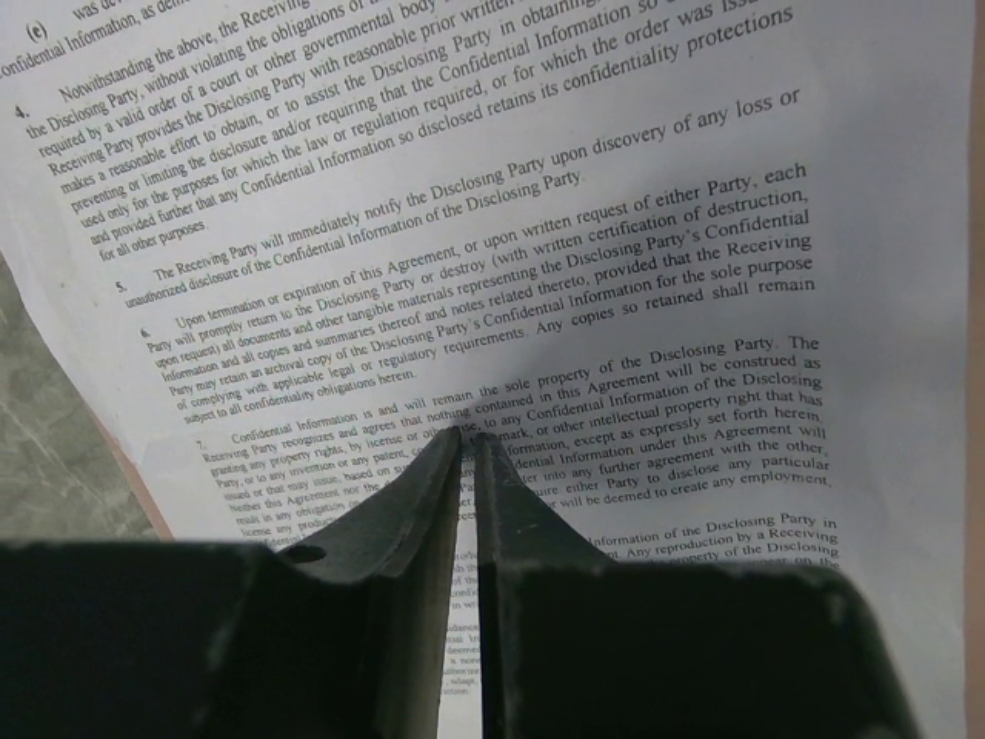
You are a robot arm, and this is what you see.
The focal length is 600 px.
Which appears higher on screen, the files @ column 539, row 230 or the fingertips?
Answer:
the files @ column 539, row 230
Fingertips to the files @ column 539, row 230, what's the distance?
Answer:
5.5 cm
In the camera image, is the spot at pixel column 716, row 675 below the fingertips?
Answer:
yes
